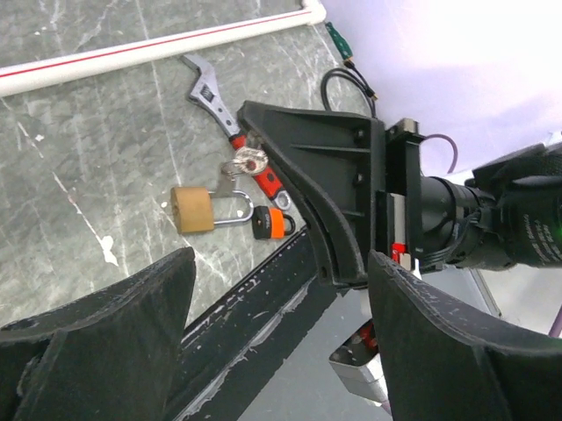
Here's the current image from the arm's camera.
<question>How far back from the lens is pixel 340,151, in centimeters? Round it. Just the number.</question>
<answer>23</answer>
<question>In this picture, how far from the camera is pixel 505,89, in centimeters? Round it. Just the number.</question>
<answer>67</answer>
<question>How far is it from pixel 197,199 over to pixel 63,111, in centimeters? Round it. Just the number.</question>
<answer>17</answer>
